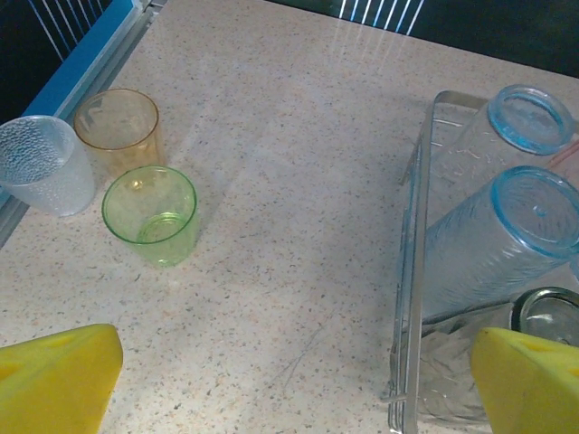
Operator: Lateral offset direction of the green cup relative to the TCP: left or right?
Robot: It's left for the green cup.
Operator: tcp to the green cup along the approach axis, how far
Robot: 23.7 cm ahead.
